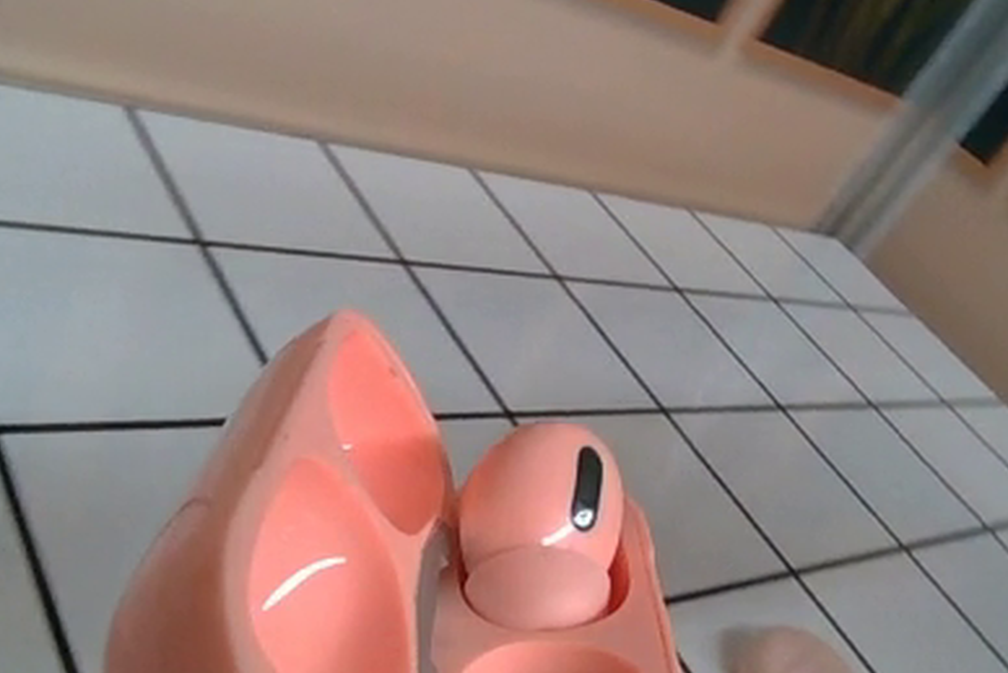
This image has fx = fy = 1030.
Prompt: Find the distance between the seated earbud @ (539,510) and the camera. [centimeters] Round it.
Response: I'd estimate 9 cm.

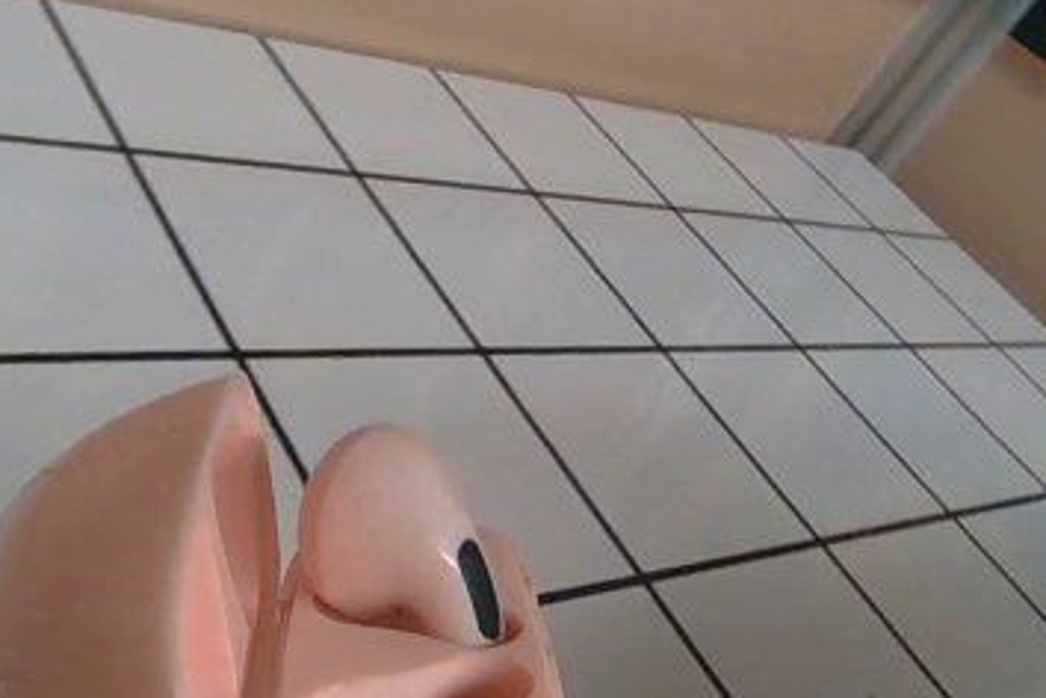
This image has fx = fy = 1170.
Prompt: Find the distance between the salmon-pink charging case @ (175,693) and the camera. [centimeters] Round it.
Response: I'd estimate 6 cm.

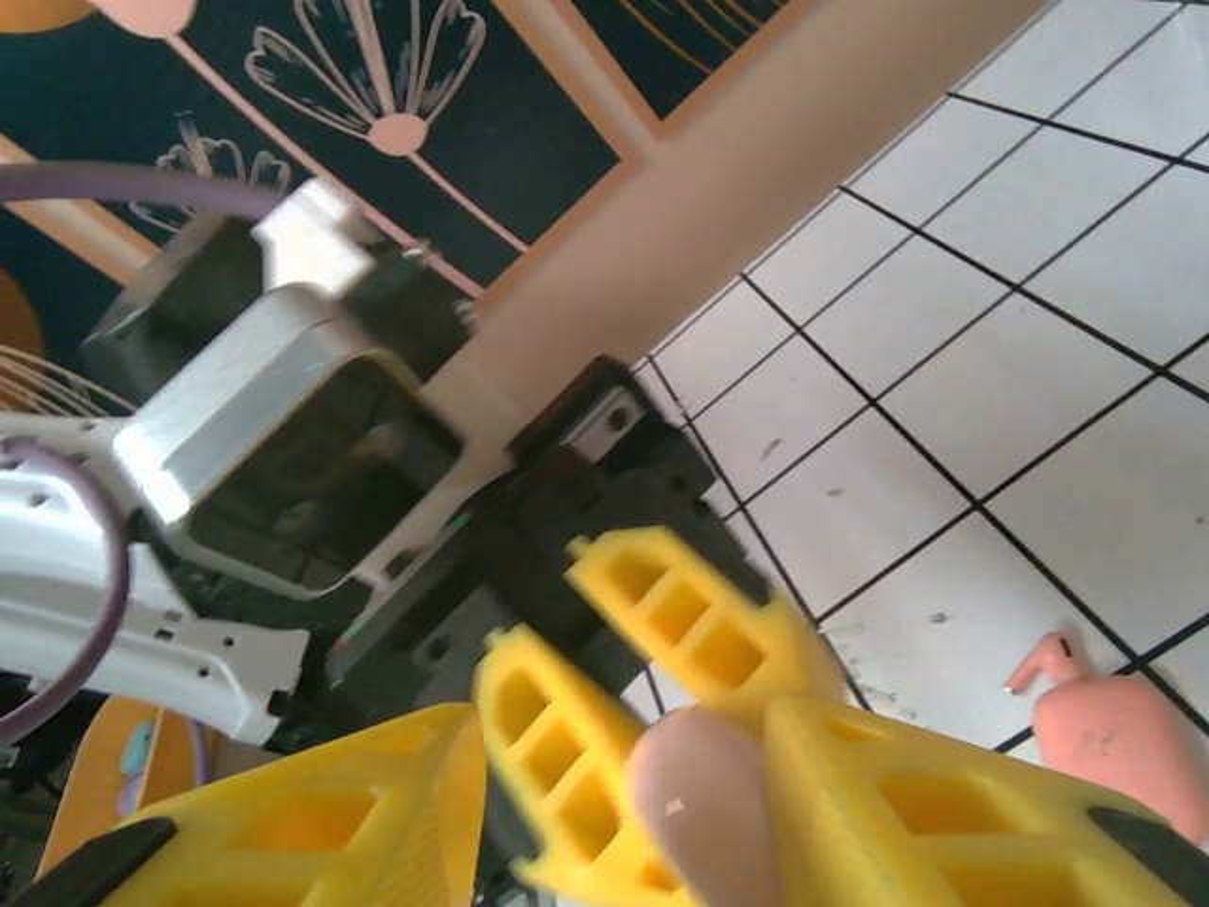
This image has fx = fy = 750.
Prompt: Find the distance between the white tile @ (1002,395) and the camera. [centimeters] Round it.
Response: I'd estimate 39 cm.

